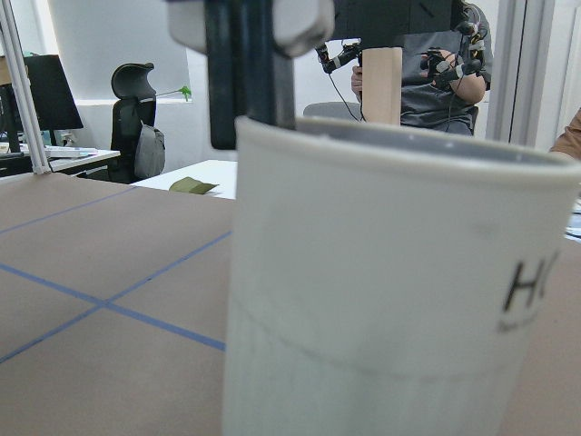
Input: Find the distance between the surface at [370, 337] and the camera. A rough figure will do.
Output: 13cm.
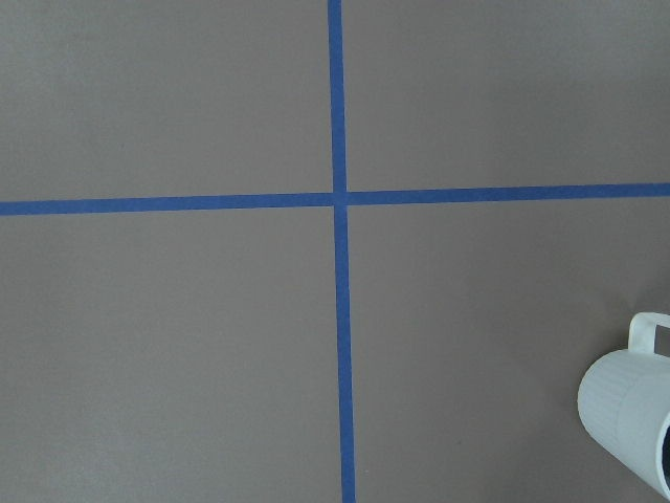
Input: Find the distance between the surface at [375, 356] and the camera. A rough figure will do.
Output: 36cm.
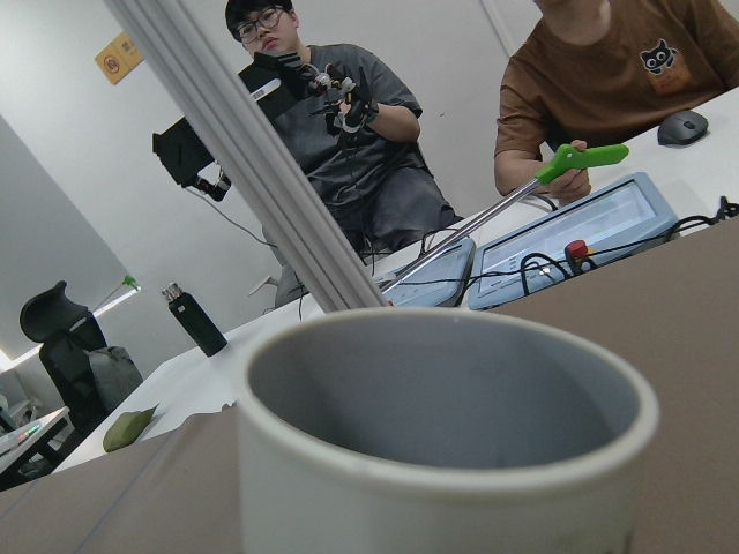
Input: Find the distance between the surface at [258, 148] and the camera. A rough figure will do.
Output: 53cm.
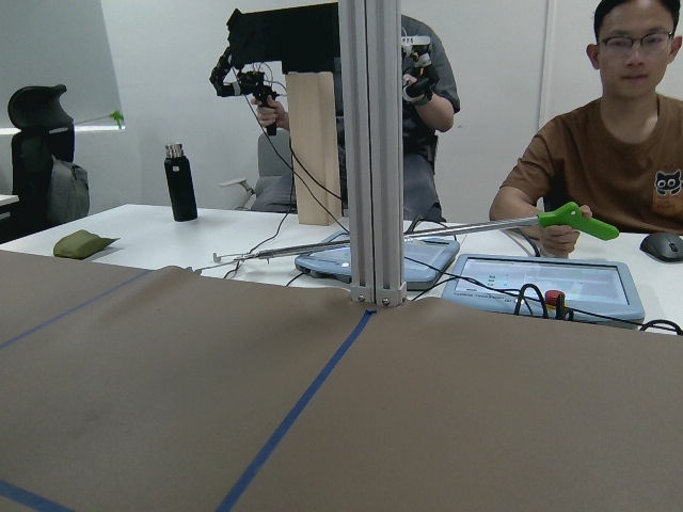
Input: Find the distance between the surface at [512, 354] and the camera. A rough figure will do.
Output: 51cm.
